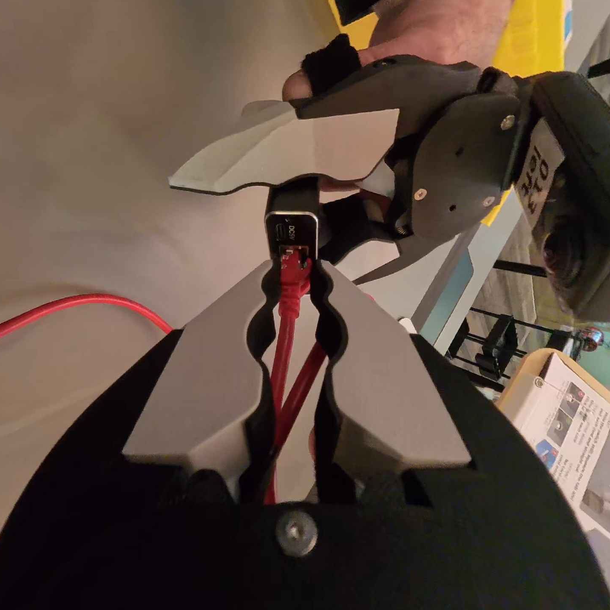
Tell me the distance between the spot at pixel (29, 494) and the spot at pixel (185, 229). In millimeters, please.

About 224 millimetres.

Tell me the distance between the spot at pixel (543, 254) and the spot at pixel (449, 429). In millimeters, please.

About 103 millimetres.

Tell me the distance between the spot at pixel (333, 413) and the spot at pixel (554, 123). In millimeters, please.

About 144 millimetres.

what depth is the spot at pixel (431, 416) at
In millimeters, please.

About 73 millimetres.

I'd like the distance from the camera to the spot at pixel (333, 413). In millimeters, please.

About 72 millimetres.

